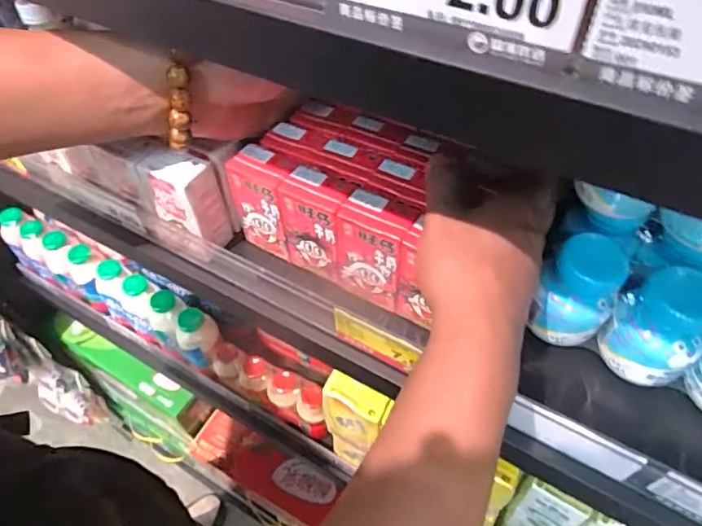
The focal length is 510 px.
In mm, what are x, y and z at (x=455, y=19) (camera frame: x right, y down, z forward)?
(35, -81, 171)

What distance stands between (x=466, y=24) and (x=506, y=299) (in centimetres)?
13.3

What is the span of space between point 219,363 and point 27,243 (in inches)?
13.90

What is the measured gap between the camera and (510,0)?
15.8 cm

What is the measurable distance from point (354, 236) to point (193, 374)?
46.3 cm

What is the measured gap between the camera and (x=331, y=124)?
0.41m

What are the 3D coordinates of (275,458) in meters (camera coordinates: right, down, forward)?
(-0.131, 0.340, 0.893)

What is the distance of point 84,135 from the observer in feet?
1.10

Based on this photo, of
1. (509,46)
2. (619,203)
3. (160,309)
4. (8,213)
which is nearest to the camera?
(509,46)

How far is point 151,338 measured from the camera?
0.74 meters

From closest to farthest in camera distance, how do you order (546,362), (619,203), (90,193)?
1. (619,203)
2. (546,362)
3. (90,193)

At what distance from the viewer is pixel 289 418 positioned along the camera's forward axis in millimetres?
667

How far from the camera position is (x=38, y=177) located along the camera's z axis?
1.659 feet

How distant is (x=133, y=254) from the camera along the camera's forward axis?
0.46 metres

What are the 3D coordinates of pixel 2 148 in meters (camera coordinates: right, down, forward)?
(-0.214, -0.070, 0.317)

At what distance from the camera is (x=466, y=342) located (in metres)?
0.25

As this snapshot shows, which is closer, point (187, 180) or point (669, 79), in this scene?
point (669, 79)

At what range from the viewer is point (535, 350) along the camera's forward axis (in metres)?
0.38

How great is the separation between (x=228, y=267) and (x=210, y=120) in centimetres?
12.5

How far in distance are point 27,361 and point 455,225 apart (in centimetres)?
93.9

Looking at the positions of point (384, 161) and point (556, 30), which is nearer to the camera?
point (556, 30)

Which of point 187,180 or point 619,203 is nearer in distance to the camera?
point 619,203
